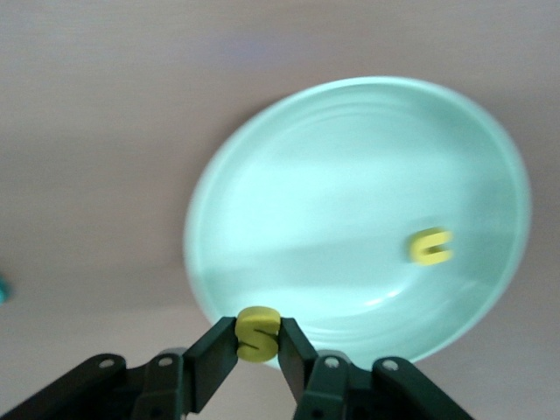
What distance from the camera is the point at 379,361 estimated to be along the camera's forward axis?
10.6cm

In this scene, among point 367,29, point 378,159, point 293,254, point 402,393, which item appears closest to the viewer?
point 402,393

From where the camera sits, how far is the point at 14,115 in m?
0.187

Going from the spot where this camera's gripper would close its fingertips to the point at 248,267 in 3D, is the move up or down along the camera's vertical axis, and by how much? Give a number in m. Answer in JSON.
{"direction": "up", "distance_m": 0.023}

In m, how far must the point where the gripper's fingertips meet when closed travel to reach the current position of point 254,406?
0.163

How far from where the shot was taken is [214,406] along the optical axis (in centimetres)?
28.4

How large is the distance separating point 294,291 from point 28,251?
178 mm

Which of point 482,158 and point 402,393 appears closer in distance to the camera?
point 402,393

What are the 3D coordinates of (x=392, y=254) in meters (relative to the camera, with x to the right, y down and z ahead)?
(0.075, 0.029, 0.229)

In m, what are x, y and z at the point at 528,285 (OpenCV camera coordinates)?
(0.182, 0.055, 0.248)

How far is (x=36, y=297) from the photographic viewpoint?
0.234m

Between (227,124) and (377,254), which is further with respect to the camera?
(377,254)

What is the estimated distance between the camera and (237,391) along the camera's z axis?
0.278 m

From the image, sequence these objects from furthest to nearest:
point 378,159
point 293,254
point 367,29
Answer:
point 293,254 → point 378,159 → point 367,29

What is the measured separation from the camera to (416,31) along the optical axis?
17.9 cm

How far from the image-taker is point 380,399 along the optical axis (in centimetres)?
9.7

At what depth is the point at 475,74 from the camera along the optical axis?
189 millimetres

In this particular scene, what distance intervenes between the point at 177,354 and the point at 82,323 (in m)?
0.172

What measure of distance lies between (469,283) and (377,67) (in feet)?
0.505

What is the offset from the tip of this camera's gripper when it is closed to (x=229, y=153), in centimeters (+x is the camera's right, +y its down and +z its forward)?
(-1.6, -8.9, 1.0)

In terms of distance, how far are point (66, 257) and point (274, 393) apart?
0.192 meters

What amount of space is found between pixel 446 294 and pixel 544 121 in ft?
0.410

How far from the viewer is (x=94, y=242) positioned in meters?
0.220

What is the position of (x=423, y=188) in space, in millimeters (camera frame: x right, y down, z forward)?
(89, -14, 211)

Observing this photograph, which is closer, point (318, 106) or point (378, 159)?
point (318, 106)

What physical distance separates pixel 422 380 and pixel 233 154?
0.129 meters

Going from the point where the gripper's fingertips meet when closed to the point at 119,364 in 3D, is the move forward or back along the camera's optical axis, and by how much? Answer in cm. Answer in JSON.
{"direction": "back", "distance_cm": 5.7}
